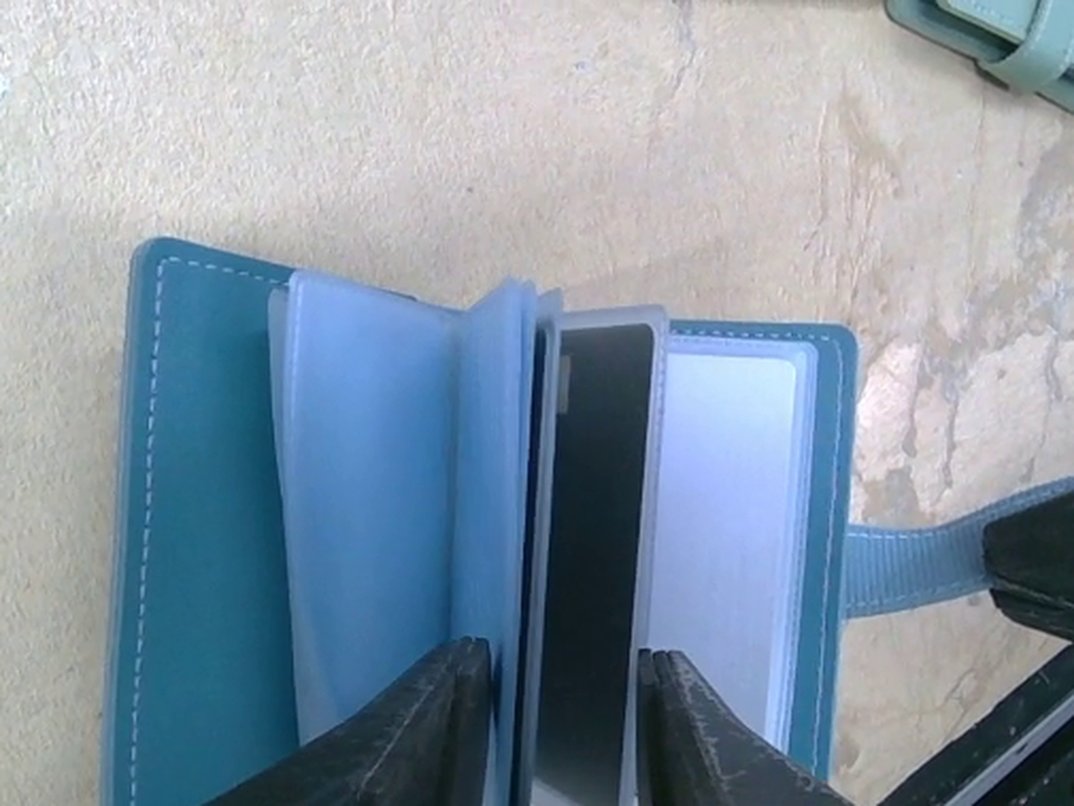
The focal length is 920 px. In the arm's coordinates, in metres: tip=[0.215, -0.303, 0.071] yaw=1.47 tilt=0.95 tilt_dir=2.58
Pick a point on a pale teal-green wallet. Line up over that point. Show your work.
Pale teal-green wallet: pixel (1055, 45)
Going straight down, the gripper lands at: (562, 664)
Error right in the image ≈ 0.189 m
Error up in the image ≈ 0.164 m
Image right, in the arm's axes = (cos(yaw), sin(yaw)) = (cos(1.47), sin(1.47)) = (0.101, 0.995)
Image up, in the arm's axes = (-sin(yaw), cos(yaw)) = (-0.995, 0.101)
Move = error right · image right + error up · image up = 0.189 · (0.101, 0.995) + 0.164 · (-0.995, 0.101) = (-0.144, 0.205) m
New position = tip + move = (0.215, -0.303) + (-0.144, 0.205) = (0.071, -0.098) m
Length of the move = √((-0.144)² + 0.205²) = 0.251 m
Lined up already (within 0.02 m)? 0.251 ≥ 0.02, so no
